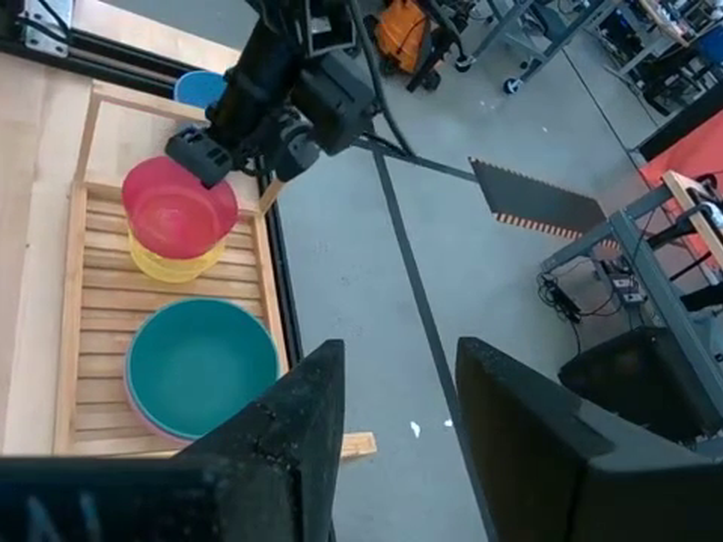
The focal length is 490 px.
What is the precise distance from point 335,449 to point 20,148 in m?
0.676

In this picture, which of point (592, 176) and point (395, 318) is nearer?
point (395, 318)

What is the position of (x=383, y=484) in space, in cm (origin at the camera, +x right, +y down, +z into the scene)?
(7.1, 69.9, 158.1)

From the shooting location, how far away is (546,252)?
3008mm

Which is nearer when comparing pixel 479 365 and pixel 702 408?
pixel 479 365

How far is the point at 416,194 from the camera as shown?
8.351 ft

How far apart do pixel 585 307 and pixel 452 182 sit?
3.507 ft

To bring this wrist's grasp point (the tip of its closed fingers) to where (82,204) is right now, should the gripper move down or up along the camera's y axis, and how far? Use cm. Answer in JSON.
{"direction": "up", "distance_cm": 10.0}

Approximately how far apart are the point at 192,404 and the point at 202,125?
11.77 inches

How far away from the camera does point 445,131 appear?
121.43 inches

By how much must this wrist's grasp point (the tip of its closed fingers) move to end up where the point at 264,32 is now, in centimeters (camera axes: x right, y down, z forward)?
(-9.2, -22.4, 30.4)

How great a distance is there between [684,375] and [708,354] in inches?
7.77

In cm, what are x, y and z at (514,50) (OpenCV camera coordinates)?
(148.5, -214.5, 473.2)

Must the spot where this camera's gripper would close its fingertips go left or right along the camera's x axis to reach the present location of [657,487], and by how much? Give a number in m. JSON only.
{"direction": "right", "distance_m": 0.020}

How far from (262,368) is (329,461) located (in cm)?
46.7

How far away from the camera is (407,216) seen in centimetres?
241.2

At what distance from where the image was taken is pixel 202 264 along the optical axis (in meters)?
0.579

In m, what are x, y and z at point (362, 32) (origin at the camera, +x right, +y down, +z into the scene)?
(0.001, -0.207, 0.421)

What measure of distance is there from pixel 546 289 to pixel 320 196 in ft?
4.781

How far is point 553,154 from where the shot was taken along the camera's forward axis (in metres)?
3.869

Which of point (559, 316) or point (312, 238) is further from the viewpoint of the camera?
point (559, 316)

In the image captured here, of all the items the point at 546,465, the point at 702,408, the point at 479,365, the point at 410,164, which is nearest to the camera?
the point at 546,465

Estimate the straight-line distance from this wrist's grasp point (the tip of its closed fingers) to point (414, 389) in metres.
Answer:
1.822

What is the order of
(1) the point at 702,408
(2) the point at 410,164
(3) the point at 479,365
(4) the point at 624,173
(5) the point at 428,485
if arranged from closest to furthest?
(3) the point at 479,365 → (5) the point at 428,485 → (1) the point at 702,408 → (2) the point at 410,164 → (4) the point at 624,173

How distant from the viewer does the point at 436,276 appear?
7.533 ft

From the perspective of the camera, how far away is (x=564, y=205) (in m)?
3.470

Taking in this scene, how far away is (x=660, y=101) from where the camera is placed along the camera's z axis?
5960 mm
